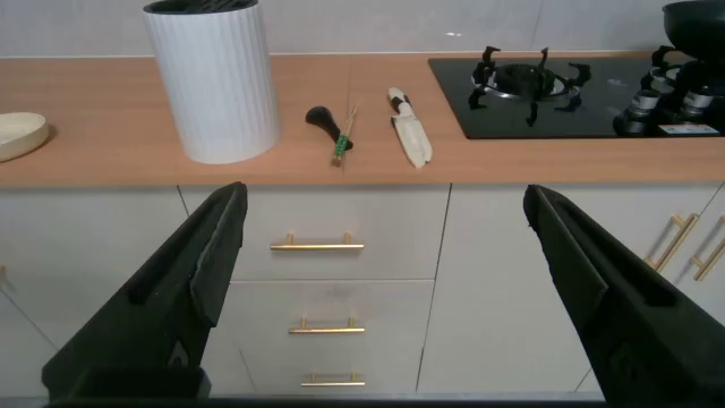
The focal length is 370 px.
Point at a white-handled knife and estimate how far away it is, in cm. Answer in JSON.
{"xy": [410, 128], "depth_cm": 56.7}
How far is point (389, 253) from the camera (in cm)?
59.9
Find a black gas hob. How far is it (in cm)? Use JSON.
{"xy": [578, 92], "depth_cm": 70.3}
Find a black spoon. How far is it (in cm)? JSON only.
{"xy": [325, 119], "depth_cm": 57.6}
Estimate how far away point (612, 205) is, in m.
0.539
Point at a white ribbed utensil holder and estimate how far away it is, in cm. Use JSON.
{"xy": [213, 78], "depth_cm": 44.0}
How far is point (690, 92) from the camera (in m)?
0.631
